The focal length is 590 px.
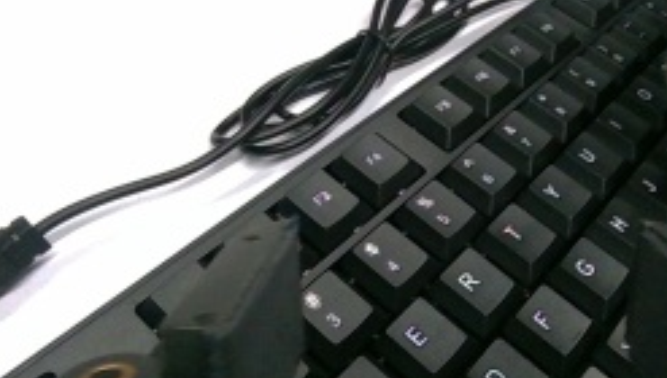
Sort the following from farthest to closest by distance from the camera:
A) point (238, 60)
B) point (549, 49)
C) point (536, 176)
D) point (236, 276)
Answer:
point (238, 60), point (549, 49), point (536, 176), point (236, 276)

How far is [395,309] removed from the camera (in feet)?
0.433

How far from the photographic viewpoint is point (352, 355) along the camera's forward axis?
0.412 feet

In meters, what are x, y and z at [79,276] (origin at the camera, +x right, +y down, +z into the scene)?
(-0.063, 0.022, 0.156)

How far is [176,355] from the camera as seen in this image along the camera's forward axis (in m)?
0.068

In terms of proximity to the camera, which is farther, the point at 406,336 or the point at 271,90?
the point at 271,90

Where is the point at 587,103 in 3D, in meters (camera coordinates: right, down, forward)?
(0.079, -0.027, 0.175)

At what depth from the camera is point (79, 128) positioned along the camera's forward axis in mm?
188

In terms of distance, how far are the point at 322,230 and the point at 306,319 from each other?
0.91 inches

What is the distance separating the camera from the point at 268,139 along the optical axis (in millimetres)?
176

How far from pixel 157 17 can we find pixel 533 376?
0.588ft

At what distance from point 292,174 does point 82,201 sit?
54 mm

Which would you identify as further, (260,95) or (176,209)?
(260,95)

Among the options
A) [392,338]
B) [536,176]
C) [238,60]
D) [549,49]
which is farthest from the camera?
[238,60]

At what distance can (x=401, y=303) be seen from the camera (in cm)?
13.3

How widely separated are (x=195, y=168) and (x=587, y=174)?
0.108 m

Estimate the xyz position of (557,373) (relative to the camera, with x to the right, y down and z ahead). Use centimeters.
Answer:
(4.9, 4.1, 12.1)

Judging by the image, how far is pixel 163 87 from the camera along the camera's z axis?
20.1 centimetres

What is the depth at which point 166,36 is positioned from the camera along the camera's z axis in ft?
0.712

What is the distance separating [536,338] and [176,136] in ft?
0.398

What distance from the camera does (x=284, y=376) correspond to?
8.7cm

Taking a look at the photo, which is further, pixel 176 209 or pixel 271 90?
pixel 271 90

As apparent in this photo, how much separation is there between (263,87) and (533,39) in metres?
0.091
